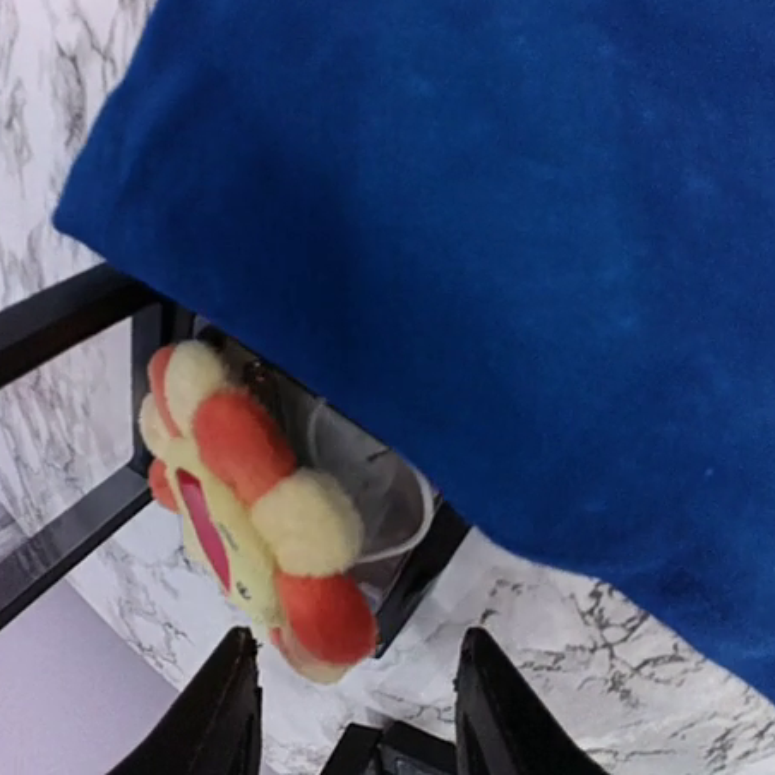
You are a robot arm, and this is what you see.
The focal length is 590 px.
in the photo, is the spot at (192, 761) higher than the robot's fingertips no
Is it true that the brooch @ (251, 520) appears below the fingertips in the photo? no
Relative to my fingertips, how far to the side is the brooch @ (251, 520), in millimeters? 16 left
